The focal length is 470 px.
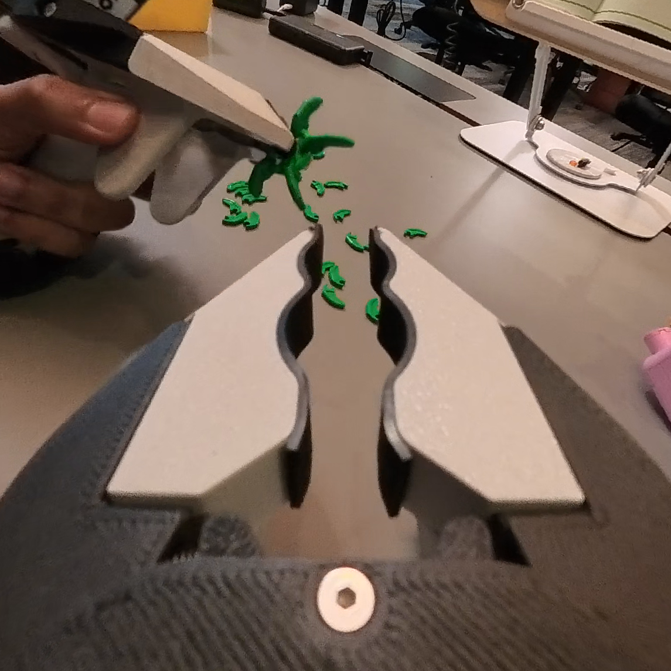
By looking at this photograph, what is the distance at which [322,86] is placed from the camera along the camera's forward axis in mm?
513

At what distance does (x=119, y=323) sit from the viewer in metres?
0.224

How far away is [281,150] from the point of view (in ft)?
0.531

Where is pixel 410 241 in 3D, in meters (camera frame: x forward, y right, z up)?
(0.329, 0.054, 0.070)

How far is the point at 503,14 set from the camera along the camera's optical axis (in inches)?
15.82

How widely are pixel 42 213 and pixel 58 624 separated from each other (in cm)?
18.6

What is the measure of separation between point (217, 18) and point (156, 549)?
736 mm

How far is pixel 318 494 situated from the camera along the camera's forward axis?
190 millimetres

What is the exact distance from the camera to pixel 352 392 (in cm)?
22.7

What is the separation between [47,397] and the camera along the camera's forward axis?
7.59 inches

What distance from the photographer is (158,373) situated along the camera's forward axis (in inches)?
3.33

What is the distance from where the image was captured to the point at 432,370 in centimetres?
8.5

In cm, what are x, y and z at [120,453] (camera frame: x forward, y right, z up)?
(7.3, -3.1, -1.6)

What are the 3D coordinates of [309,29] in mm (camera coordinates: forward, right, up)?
(604, -36, 427)

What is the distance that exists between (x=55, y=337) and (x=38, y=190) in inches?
2.50
